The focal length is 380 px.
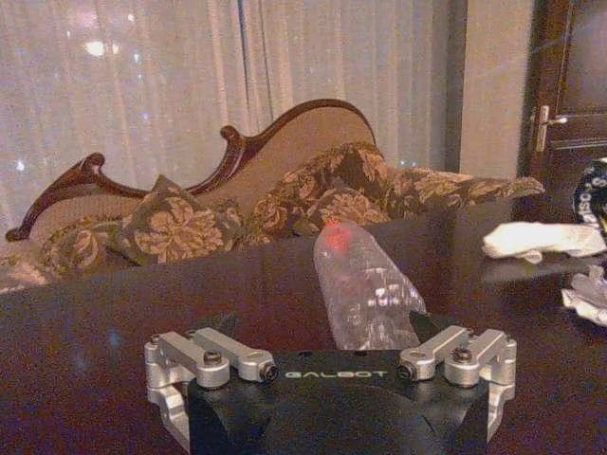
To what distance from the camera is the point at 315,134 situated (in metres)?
1.84

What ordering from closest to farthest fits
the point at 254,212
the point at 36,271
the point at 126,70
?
the point at 36,271 → the point at 254,212 → the point at 126,70

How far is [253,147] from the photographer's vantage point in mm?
1807

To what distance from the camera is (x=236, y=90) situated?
2.28m

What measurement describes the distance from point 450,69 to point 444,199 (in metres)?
1.98

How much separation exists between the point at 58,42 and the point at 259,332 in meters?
2.19

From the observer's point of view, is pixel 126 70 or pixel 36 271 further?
pixel 126 70

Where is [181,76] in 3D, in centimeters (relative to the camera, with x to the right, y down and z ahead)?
(-70.2, -89.2, 212.0)

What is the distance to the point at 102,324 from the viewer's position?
34.3 cm

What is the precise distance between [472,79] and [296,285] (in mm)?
2491

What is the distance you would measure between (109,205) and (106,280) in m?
1.18

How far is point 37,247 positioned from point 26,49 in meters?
1.12

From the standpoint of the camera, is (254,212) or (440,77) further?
(440,77)

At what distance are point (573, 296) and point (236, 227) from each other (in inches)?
51.53

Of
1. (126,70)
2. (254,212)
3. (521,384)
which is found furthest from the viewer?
(126,70)

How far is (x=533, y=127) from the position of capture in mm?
2076

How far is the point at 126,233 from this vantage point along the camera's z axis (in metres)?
1.29

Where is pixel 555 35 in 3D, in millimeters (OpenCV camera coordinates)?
(1309, -1032, 1939)

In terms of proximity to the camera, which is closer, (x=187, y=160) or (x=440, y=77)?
(x=187, y=160)

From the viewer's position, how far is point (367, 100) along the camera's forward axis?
271.7cm

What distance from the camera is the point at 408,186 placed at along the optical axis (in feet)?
5.61

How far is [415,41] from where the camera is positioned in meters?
2.79

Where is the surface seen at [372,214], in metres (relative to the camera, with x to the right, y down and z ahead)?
(0.287, -0.077, 1.597)
